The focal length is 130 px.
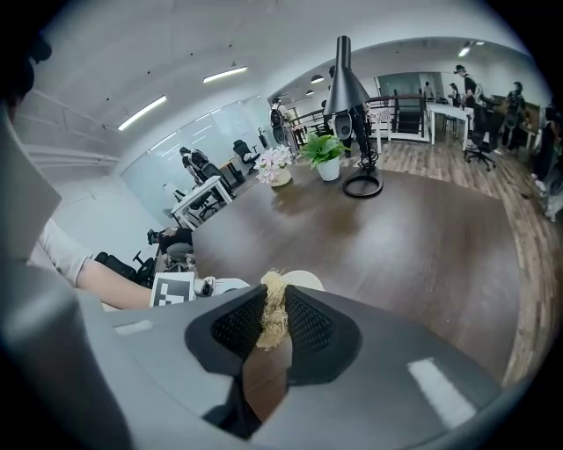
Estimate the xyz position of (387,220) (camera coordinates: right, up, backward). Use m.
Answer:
(0.283, 0.004, -0.296)

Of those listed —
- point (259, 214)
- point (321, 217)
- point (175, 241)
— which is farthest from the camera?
point (175, 241)

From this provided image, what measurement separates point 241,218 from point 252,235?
6.52 inches

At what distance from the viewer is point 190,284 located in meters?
0.175

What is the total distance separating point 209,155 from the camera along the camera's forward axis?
369.4 centimetres

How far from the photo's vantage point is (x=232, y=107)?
358.3 cm

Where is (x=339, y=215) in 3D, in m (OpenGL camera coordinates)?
(0.179, 0.018, -0.379)

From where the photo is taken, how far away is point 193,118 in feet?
10.174

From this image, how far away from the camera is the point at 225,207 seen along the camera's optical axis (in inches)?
31.46

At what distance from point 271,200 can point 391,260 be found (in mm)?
514

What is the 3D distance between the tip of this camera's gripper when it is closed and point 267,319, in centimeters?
3.2

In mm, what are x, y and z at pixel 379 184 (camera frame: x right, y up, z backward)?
(339, 128, -384)

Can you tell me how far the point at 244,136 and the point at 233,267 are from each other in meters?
4.933

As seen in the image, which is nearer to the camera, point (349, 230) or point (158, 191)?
point (349, 230)

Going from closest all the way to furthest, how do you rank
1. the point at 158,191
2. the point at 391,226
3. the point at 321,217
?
the point at 391,226 < the point at 321,217 < the point at 158,191

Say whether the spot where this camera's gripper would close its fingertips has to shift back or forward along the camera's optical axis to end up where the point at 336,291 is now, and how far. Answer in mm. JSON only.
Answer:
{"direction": "forward", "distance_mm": 129}

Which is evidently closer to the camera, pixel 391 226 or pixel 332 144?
pixel 391 226

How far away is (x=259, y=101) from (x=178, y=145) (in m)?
3.271

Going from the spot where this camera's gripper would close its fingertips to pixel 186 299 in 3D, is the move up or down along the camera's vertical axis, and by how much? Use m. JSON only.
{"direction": "down", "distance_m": 0.062}

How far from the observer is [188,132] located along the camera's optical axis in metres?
3.170

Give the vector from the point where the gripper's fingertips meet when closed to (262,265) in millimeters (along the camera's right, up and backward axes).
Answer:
(-41, -70, -253)

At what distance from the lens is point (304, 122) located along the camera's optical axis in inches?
143.36

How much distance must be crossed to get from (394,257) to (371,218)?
5.03 inches

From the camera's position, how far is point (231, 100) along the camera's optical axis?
11.407ft

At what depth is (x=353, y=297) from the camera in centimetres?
21.4

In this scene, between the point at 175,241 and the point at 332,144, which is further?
the point at 175,241

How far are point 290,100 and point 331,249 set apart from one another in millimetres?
5311
